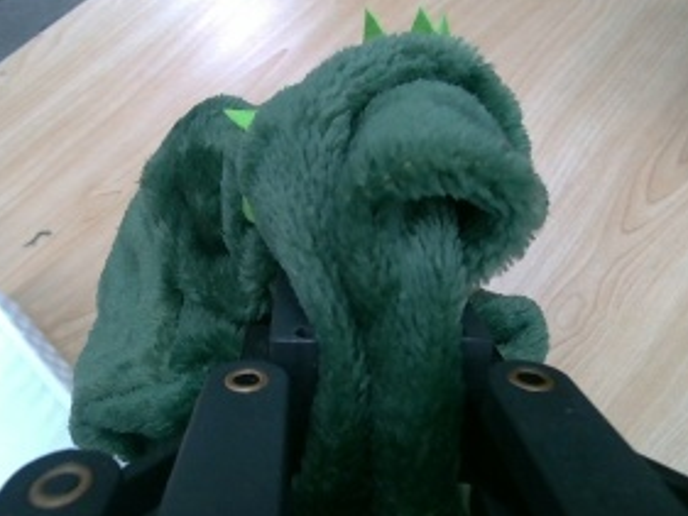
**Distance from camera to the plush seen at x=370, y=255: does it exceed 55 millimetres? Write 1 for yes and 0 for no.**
1

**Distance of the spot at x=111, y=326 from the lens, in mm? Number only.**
133

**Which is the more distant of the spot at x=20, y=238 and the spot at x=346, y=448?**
spot at x=20, y=238

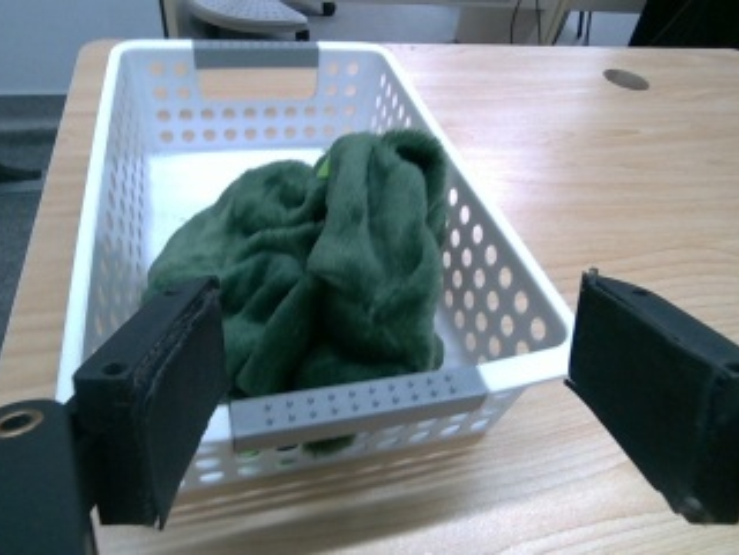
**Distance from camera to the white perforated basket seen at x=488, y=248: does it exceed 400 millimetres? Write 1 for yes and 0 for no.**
0

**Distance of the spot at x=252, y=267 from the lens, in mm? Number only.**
223

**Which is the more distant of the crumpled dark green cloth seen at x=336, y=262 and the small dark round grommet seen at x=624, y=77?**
small dark round grommet

